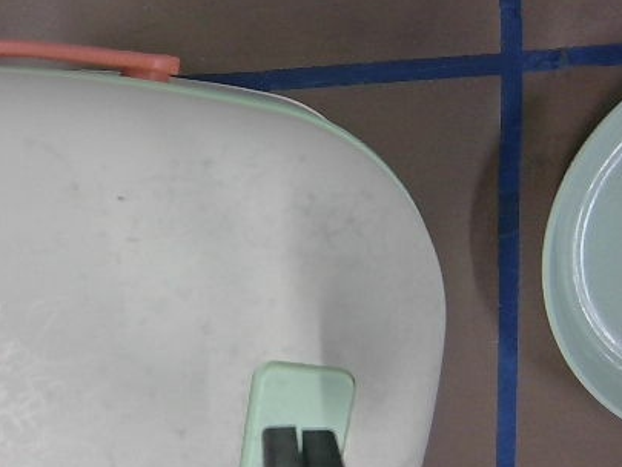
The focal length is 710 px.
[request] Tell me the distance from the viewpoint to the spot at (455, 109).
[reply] ~34.6cm.
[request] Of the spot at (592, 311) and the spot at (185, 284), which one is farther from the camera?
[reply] The spot at (592, 311).
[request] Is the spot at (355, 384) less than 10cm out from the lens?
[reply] Nope.
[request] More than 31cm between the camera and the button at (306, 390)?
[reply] Nope.
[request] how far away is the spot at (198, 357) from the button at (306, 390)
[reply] ~2.8cm.
